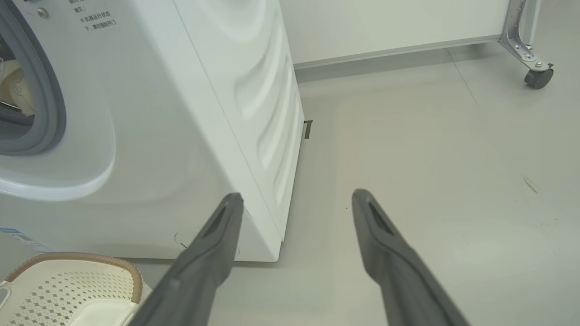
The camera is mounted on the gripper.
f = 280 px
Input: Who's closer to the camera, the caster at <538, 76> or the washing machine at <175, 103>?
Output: The washing machine
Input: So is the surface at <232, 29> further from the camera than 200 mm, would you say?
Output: Yep
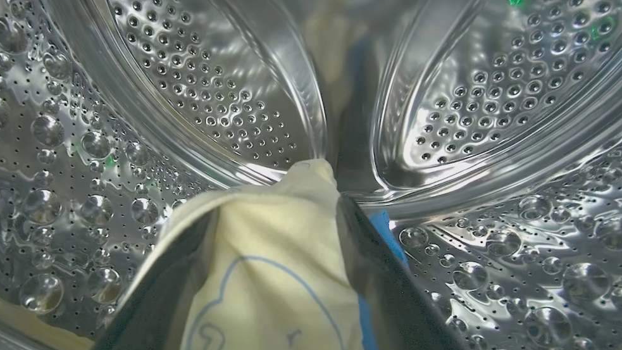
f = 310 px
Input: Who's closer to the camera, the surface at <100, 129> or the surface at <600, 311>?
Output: The surface at <600, 311>
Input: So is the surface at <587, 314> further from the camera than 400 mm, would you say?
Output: Nope
